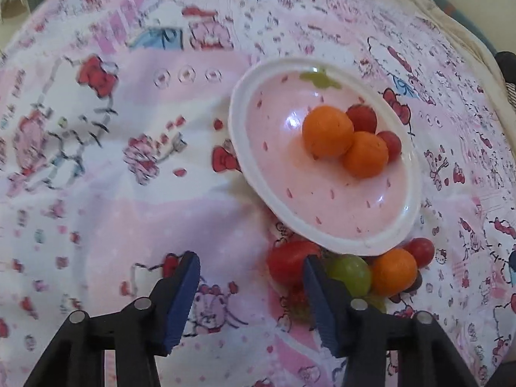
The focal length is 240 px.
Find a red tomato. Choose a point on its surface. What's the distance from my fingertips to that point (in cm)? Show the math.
Where the fingertips would meet: pixel (250, 260), depth ≈ 13.1 cm
Red tomato: pixel (285, 259), depth ≈ 13.6 cm
Forward = object depth − fingertip depth = 13.6 − 13.1 = 0.5 cm
Right of the fingertips ≈ 2.1 cm
Down from the fingertips ≈ 0.2 cm
Straight-line distance = √(forward² + right² + down²) = √(0.5² + 2.1² + 0.2²) = 2.2 cm
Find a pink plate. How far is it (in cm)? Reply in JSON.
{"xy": [343, 213], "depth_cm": 18.5}
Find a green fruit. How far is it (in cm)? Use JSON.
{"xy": [349, 270], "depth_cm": 13.0}
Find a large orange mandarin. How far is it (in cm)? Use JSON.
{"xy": [328, 130], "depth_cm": 16.5}
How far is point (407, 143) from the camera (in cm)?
21.0
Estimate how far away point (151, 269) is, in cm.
12.2
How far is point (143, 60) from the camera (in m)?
0.165
